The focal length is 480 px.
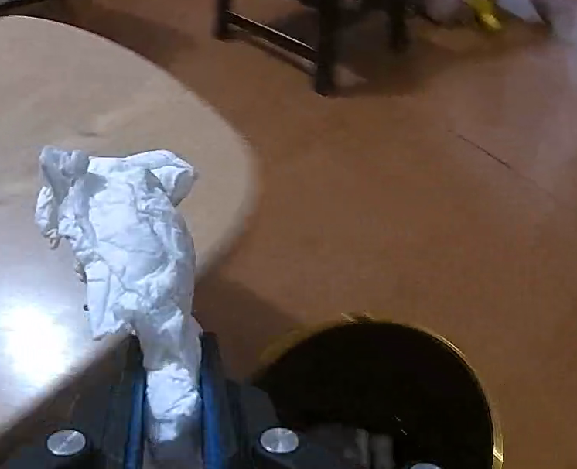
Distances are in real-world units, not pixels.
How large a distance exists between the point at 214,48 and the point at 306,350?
39.43 inches

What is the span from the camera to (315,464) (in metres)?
0.072

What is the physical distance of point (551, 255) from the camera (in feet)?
2.573

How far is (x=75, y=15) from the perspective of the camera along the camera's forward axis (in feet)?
3.468

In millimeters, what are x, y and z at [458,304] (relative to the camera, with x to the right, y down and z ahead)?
(276, 108, 724)

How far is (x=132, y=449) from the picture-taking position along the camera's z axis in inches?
2.92

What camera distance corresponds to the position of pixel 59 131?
1.036 ft

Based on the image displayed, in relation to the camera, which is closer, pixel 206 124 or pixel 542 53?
pixel 206 124

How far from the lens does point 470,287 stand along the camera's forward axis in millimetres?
744

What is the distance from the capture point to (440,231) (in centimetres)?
81.5

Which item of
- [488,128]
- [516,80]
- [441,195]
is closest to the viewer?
[441,195]

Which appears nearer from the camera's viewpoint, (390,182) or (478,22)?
(390,182)

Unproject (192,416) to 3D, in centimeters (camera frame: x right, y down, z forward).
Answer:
(-2.0, 4.0, 9.7)

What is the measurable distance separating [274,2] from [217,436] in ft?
4.981

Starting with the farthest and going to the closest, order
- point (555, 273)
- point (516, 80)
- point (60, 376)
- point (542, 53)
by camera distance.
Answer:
point (542, 53)
point (516, 80)
point (555, 273)
point (60, 376)

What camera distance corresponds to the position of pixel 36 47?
41.0cm

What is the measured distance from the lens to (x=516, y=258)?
78.0cm

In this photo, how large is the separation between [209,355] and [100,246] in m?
0.038

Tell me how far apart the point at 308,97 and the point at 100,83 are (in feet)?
2.469

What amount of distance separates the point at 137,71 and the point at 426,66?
97.0cm

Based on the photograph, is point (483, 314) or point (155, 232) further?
point (483, 314)

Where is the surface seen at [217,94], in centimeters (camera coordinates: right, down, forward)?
(-15.6, -32.5, 106.6)

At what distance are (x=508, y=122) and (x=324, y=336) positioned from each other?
2.765ft
